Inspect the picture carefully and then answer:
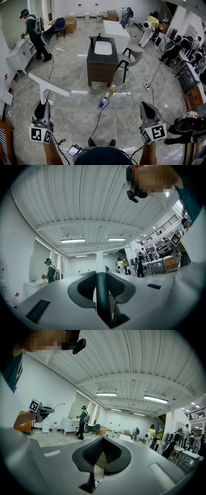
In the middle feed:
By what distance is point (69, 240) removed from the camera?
6.658 ft

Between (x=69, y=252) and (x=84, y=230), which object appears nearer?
(x=84, y=230)

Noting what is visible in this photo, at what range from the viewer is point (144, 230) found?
2.617 metres

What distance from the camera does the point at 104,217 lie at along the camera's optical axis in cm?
169.0

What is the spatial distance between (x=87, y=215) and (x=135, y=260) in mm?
3655

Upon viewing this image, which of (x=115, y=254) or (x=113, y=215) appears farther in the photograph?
(x=115, y=254)

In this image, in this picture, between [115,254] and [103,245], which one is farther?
[115,254]

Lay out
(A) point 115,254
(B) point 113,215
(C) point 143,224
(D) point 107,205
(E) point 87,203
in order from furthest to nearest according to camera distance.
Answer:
(A) point 115,254 → (C) point 143,224 → (B) point 113,215 → (D) point 107,205 → (E) point 87,203

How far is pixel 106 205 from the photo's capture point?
1.257m

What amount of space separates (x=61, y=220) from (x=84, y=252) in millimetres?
3902

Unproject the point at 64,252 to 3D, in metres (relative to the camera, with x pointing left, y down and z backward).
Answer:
(3.474, 0.484, -3.736)

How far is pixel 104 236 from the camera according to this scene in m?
3.001

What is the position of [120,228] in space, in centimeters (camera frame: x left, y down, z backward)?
(-96.0, -104.3, -245.8)

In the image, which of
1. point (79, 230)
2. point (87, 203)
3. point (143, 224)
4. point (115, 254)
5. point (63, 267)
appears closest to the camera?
point (87, 203)

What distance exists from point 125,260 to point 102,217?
206.55 inches

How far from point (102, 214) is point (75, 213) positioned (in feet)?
3.047

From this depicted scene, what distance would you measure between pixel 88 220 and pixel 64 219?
908 millimetres

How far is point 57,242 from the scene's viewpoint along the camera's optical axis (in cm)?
242.3

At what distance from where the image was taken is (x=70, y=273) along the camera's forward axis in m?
4.504

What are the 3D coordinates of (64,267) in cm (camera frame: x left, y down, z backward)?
(361.8, 193.9, -379.1)

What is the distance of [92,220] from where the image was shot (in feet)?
5.505

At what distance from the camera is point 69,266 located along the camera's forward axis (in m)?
4.747

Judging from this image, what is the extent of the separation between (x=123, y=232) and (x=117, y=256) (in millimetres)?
4806
